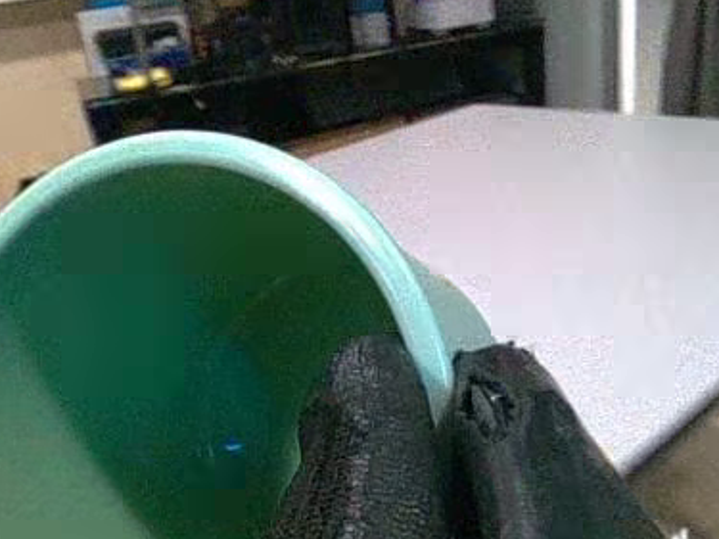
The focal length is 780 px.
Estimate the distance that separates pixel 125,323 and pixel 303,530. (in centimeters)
around 7.6 cm
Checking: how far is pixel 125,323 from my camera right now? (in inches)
around 5.1 in
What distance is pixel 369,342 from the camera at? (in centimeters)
around 8.8 cm
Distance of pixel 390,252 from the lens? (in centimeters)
around 9.5 cm
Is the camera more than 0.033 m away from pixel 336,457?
yep
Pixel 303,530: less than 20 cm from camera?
yep
